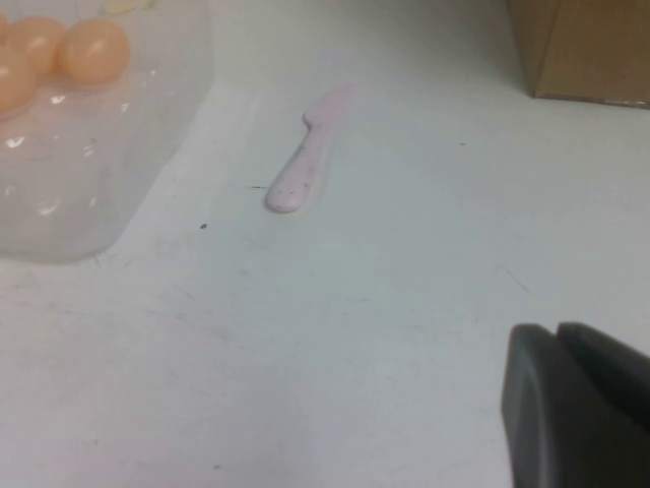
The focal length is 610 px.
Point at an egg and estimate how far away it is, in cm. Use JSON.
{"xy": [93, 50], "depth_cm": 38.7}
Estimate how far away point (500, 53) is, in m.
0.495
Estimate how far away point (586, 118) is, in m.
0.426
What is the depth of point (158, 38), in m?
0.437
